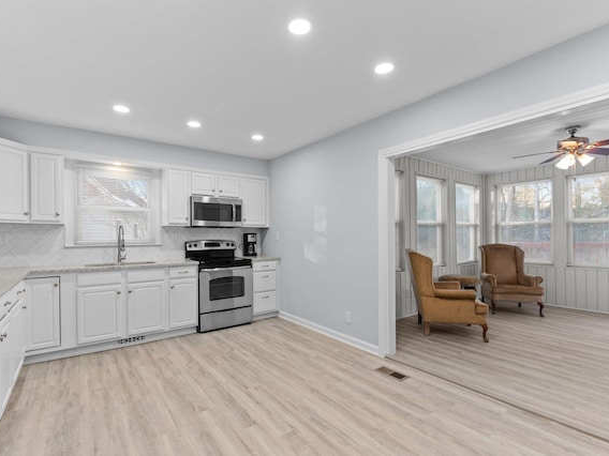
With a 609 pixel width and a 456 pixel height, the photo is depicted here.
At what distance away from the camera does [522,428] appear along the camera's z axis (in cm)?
216

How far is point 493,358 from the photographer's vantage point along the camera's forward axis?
336 cm

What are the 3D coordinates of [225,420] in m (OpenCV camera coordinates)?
(-0.56, 1.35, 2.20)

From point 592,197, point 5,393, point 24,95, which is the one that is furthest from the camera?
point 592,197

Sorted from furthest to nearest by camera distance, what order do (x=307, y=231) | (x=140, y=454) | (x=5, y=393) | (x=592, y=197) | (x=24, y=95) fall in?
(x=592, y=197) > (x=307, y=231) > (x=24, y=95) > (x=5, y=393) > (x=140, y=454)

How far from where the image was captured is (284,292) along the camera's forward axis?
4.88 m

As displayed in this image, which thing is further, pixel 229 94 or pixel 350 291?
pixel 350 291

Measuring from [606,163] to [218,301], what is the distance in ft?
21.0

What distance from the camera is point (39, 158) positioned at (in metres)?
3.31

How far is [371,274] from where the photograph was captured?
351 centimetres

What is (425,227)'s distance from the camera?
5.44m

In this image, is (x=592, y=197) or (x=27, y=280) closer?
(x=27, y=280)

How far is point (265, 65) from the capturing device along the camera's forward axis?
2.39 metres

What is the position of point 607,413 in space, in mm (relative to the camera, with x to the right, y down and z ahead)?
(2156, 1328, 2336)

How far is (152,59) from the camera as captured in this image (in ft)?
7.46

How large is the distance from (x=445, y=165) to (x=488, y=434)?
4519 millimetres

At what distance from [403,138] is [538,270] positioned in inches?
183

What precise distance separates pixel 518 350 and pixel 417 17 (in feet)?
11.6

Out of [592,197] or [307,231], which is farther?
[592,197]

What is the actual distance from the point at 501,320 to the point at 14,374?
19.0 feet

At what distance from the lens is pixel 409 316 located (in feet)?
16.5

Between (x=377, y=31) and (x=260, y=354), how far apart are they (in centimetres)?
310

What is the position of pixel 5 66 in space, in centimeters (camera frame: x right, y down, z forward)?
(-228, -123, 232)
